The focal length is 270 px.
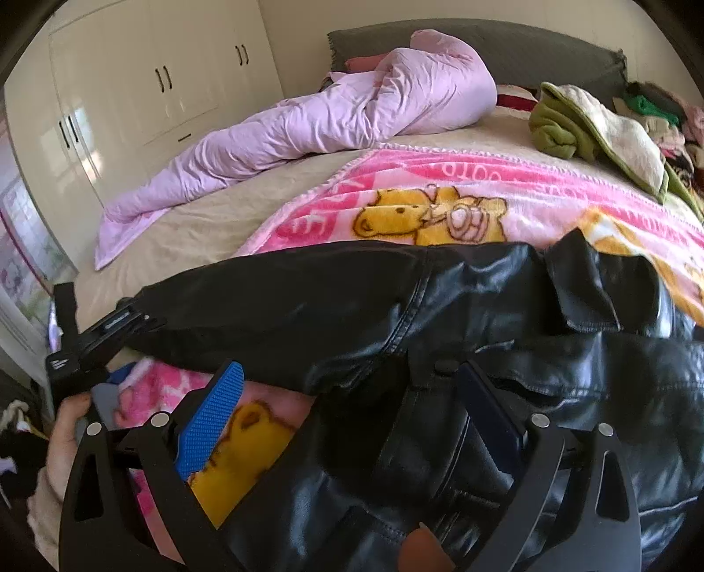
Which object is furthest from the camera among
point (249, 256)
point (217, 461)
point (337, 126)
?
point (337, 126)

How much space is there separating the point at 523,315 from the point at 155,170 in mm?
2099

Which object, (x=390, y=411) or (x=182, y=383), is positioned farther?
(x=182, y=383)

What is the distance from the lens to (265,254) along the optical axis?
302mm

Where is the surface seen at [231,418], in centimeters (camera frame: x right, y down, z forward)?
(-9.8, 10.8, 19.1)

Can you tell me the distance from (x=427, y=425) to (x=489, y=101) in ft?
3.308

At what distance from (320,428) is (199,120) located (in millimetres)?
2257

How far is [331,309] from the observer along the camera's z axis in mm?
220

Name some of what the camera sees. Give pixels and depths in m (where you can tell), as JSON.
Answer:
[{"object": "wardrobe doors", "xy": [154, 88]}, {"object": "blanket", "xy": [440, 184], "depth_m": 0.396}, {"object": "snap button", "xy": [444, 365], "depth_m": 0.148}, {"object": "lilac duvet", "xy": [330, 113], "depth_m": 0.580}]

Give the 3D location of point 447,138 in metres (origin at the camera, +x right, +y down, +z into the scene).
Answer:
(0.274, -0.420, 0.640)

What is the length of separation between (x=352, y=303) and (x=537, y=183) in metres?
0.407

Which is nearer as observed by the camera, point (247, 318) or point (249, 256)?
point (247, 318)

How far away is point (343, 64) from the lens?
4.945ft

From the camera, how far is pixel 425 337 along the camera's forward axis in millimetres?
195

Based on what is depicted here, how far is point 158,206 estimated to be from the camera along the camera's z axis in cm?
63.6

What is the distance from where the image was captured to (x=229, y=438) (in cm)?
17.7

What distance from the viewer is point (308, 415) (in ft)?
0.575

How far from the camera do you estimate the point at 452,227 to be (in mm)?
307
